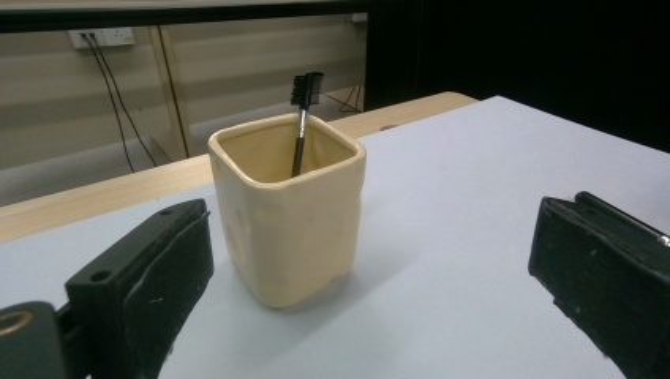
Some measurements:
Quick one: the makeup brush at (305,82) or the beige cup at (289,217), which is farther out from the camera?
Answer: makeup brush
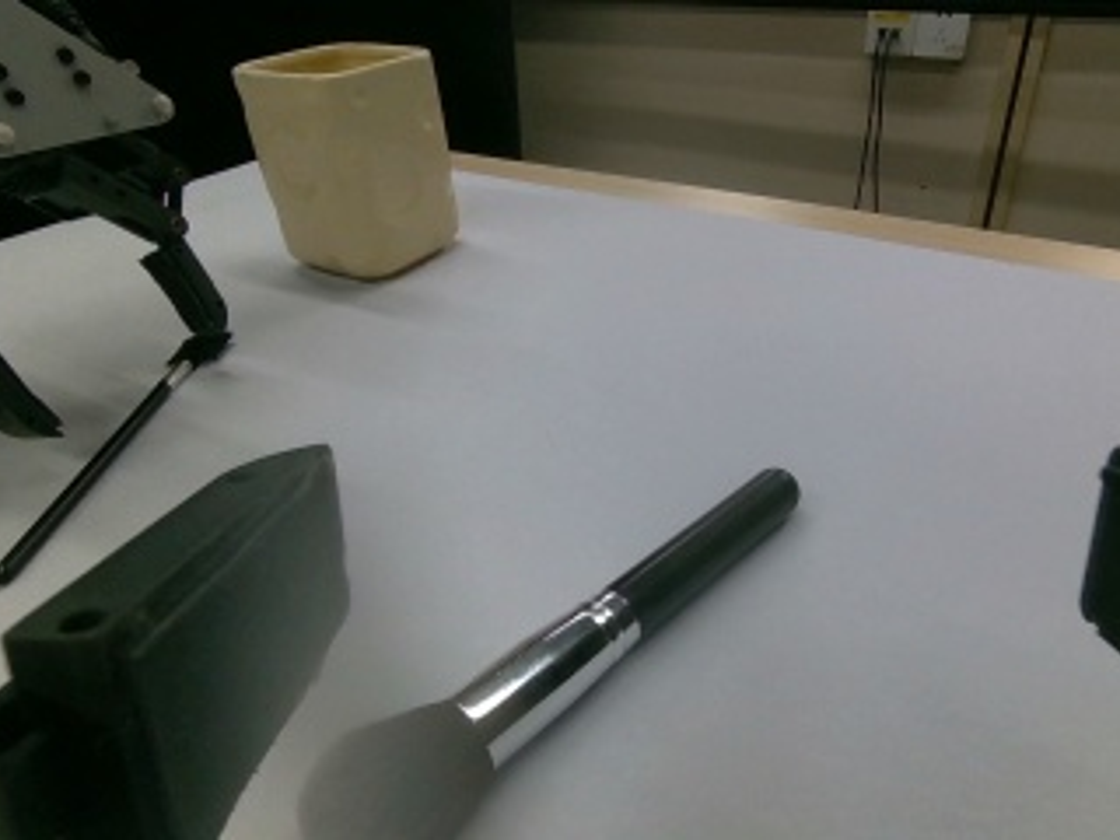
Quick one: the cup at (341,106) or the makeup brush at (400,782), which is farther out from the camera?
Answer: cup
